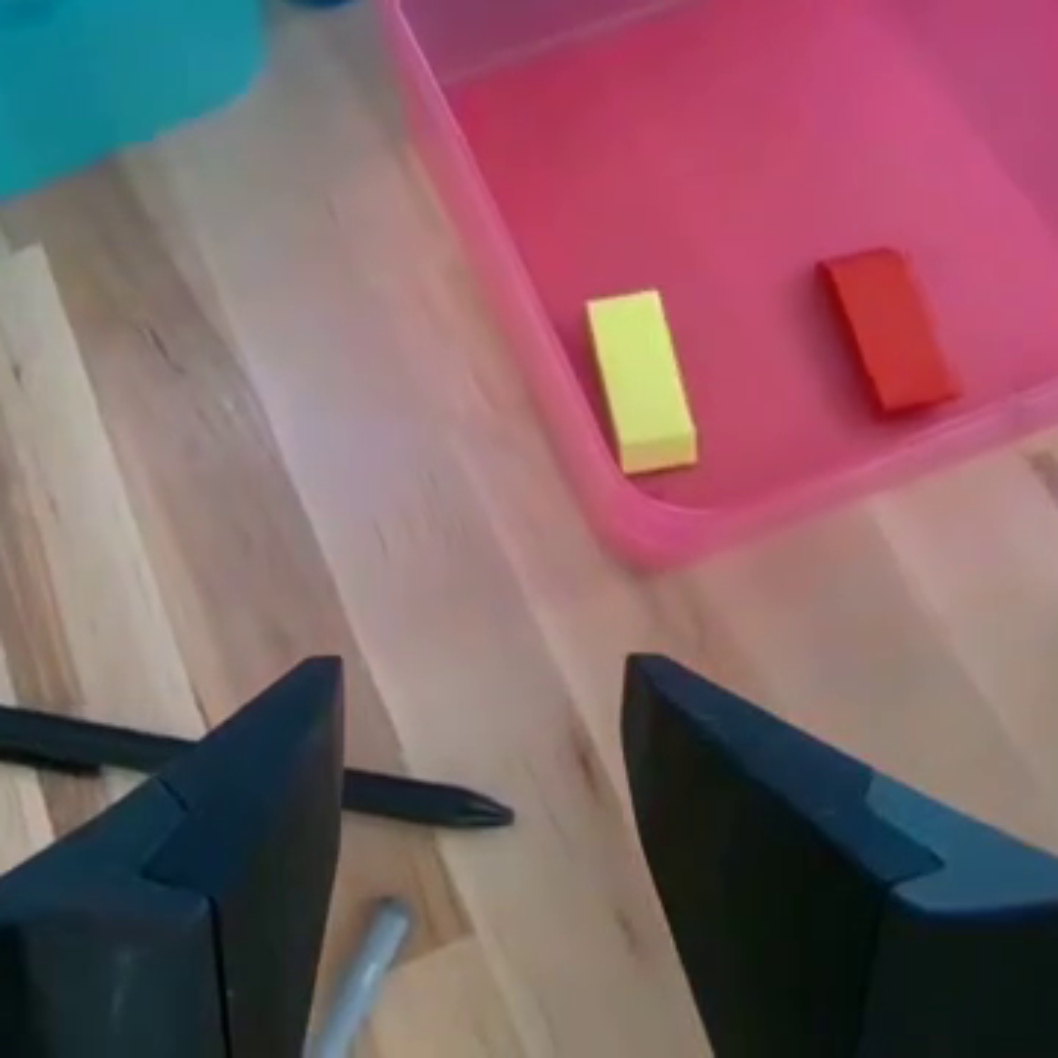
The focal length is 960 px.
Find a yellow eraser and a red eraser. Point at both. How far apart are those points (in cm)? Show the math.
Yellow eraser: at (639, 377), depth ≈ 25.5 cm
Red eraser: at (889, 327), depth ≈ 25.4 cm
Gap in the image plane ≈ 6.8 cm
Depth gap = 25.5 - 25.4 = 0.1 cm
Total distance = √(gap in the image plane² + depth gap²) = √(6.8² + 0.1²) = 6.8 cm
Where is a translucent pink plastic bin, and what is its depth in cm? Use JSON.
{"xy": [977, 177], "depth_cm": 27.5}
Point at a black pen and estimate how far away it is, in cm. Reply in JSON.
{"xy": [107, 742], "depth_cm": 23.6}
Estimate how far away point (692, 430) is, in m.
0.249
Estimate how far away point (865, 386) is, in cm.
25.6
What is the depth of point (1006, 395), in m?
0.253
